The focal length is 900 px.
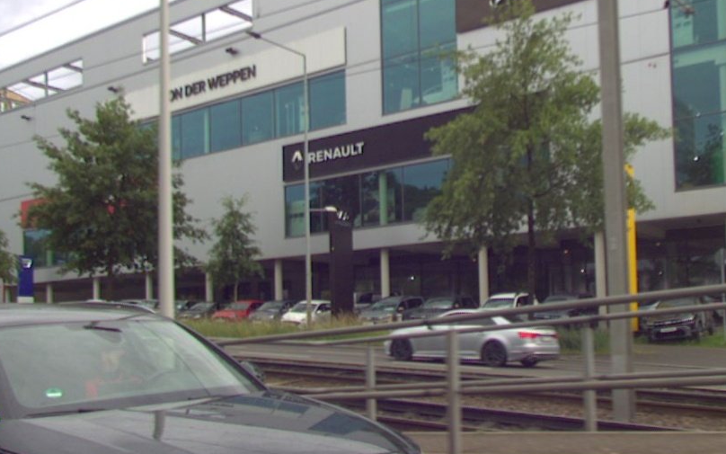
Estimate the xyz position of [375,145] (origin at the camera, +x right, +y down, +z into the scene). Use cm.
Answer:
(67, -406, 4654)

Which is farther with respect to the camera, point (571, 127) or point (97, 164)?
point (97, 164)

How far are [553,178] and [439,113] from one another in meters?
15.8

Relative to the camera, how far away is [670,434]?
31.1 ft

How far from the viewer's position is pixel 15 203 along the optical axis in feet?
229

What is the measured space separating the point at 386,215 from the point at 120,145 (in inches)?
790

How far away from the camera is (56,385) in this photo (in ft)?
18.9

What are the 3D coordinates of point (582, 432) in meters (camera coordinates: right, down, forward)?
(2.52, 2.29, 10.11)

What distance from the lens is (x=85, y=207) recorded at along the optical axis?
42477mm

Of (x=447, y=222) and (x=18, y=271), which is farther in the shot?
(x=18, y=271)

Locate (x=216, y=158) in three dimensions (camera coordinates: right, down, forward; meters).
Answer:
(-8.86, -3.97, 54.75)

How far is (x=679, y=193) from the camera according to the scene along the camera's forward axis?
119 ft

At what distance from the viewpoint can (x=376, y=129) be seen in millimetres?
46661

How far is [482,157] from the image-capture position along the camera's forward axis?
2740 cm

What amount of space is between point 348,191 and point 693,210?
88.9ft

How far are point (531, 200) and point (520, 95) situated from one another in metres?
3.24

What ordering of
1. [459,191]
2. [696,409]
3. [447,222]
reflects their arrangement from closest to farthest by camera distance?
[696,409]
[459,191]
[447,222]

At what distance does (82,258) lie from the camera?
1817 inches

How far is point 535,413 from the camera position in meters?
12.0

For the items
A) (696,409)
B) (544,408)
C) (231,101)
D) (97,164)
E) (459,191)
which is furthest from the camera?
(231,101)

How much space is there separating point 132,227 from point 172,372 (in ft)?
128

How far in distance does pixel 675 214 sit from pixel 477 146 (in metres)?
12.8

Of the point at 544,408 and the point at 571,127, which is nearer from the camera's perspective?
the point at 544,408
